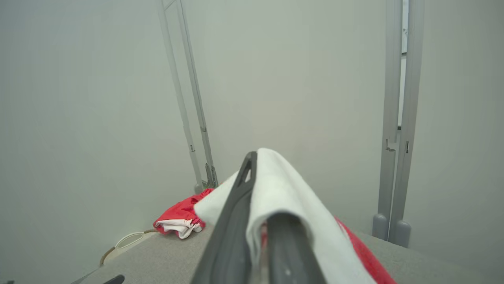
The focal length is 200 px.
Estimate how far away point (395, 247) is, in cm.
37.8
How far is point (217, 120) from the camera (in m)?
1.126
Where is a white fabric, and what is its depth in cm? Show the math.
Location: (181, 225)
Endpoints: (163, 229), (201, 229)
Size in the image = 201 − 163 = 38 px
Actual size ≈ 9.3 cm
Distance = focal length × actual size ÷ size in the image = 200 × 9.3 ÷ 38 = 48.9 cm
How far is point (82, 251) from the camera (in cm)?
74.5
